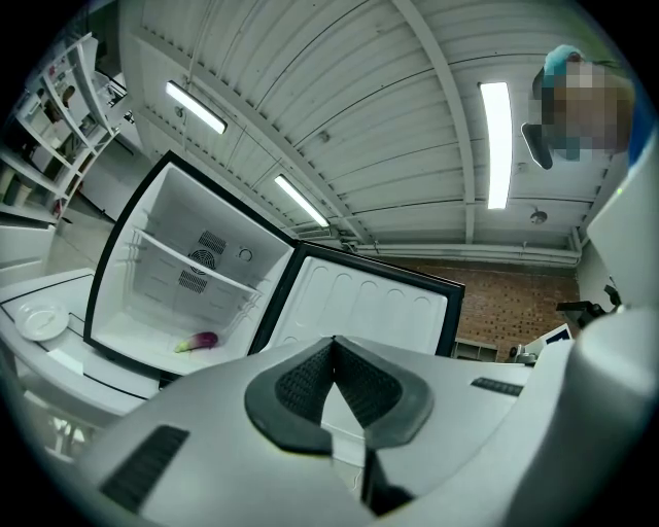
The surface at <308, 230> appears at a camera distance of 152 inches.
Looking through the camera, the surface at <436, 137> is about 44 inches away.
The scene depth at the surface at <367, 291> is 13 inches.
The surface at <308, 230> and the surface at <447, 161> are 125 inches apart.
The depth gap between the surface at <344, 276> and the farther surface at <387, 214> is 84 inches.
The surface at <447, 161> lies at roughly 50 inches from the camera.
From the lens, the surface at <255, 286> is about 18 inches away.
